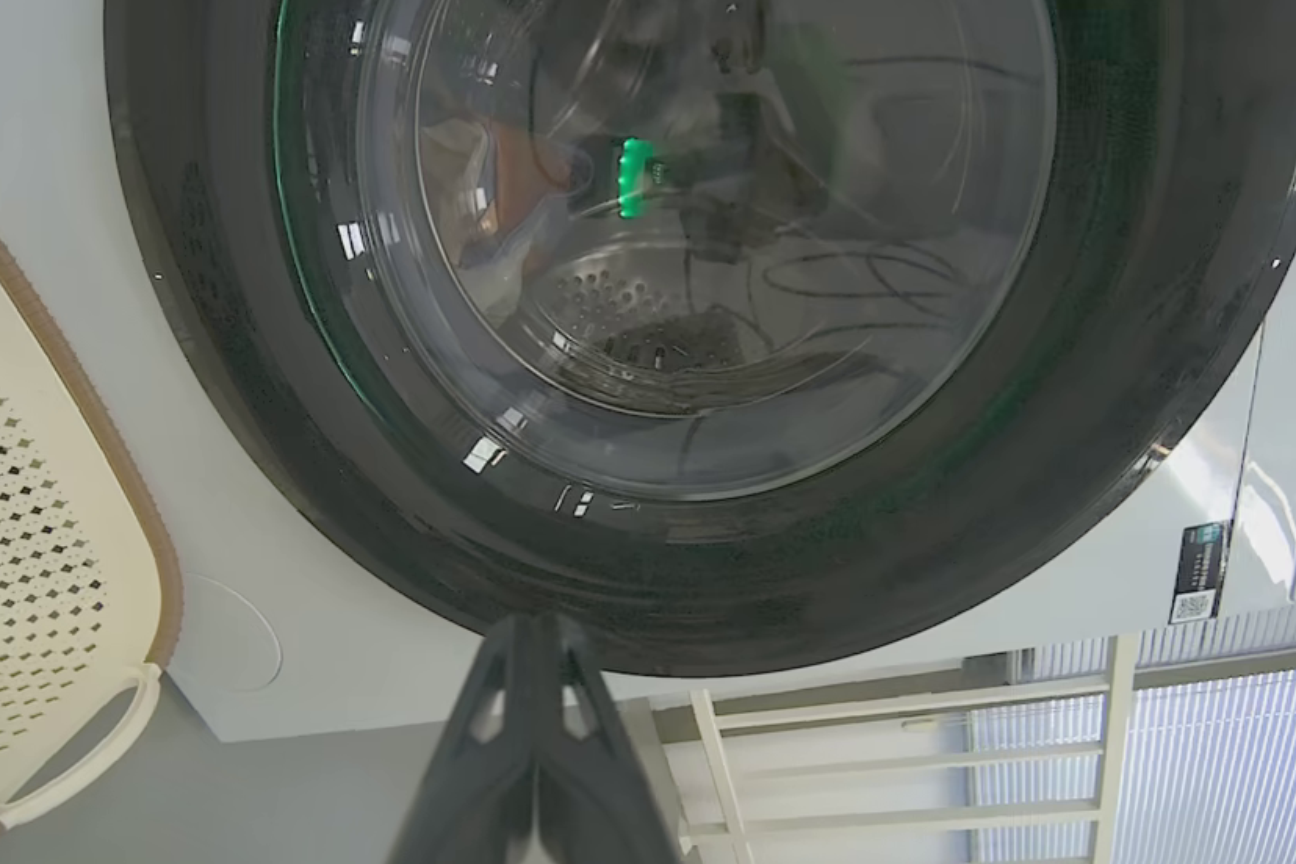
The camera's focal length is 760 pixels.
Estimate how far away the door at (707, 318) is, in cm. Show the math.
Physical size: about 42.6 cm
Edges: (168, 318), (1262, 318)
Size in the image = 1262 - 168 = 1094 px
Depth = focal length * physical size / size in the image = 760 * 42.6 / 1094 = 29.6 cm
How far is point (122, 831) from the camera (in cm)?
47.7
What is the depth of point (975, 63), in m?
0.274
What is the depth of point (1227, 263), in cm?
25.4
